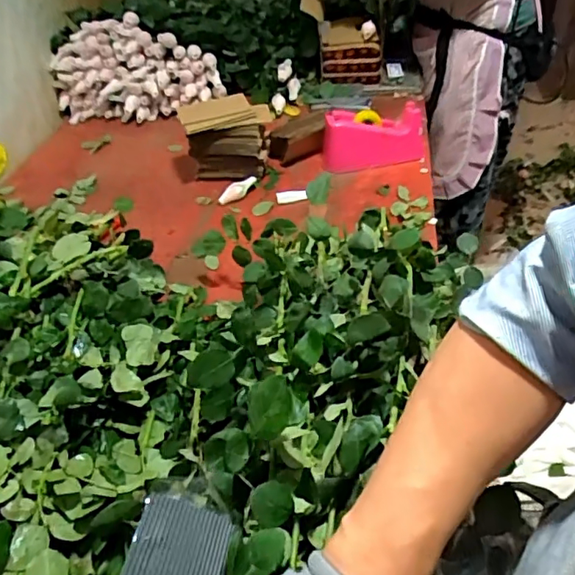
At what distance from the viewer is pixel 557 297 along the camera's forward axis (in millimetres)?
329

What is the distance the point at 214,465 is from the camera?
43.4cm

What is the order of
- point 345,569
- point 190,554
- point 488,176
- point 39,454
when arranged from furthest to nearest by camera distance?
point 488,176, point 39,454, point 190,554, point 345,569

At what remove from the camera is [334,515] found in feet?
1.433

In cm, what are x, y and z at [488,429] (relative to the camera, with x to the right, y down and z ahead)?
(12.3, 8.7, 33.1)

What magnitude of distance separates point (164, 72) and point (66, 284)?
2.709ft

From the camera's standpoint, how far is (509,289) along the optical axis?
0.348 meters

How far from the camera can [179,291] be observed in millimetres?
874

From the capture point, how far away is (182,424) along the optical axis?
0.618 m

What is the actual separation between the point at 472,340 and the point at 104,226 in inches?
27.42

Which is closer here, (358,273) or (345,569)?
(345,569)

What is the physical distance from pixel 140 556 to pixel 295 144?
3.116 ft

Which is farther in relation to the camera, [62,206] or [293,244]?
[62,206]

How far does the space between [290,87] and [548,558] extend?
1289mm

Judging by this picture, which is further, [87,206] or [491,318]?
[87,206]

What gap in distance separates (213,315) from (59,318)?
0.206 metres

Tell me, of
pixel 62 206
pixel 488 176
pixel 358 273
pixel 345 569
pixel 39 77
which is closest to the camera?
pixel 345 569

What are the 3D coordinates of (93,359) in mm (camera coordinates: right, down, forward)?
(-232, 85, 645)

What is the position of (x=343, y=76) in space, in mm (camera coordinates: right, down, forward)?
(151, -566, 1450)

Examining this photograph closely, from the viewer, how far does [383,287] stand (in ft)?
2.004

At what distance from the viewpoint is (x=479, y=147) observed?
1483mm

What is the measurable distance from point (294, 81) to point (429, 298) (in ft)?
3.069

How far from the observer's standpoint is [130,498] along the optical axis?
498 millimetres
